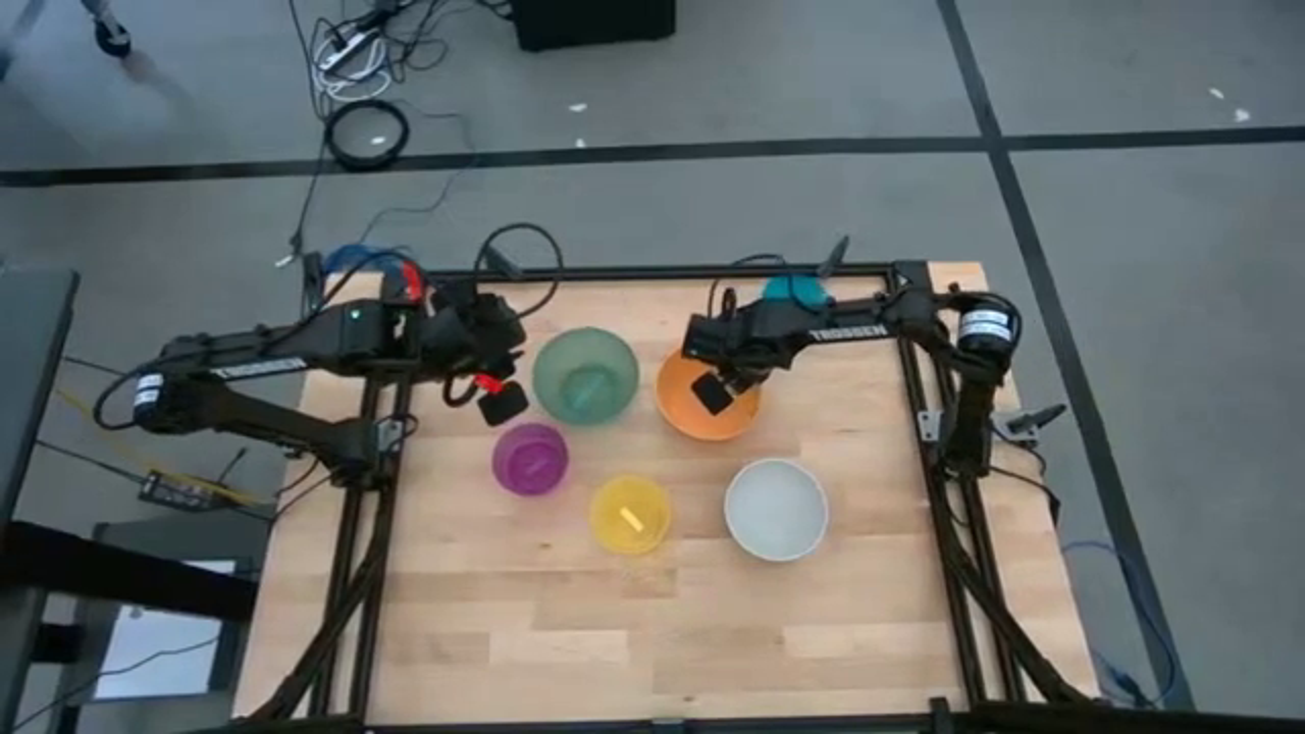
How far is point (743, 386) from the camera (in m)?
0.998
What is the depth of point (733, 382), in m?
1.006
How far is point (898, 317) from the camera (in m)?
0.717
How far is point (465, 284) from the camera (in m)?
0.804
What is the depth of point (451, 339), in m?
0.666
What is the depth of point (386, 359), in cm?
64.9
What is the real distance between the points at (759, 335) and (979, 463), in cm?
39.0
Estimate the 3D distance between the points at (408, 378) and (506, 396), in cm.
12.2
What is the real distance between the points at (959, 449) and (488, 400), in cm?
64.7
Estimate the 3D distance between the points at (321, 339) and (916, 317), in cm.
62.1
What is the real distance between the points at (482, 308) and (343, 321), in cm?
13.6
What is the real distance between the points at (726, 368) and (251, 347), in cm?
62.6
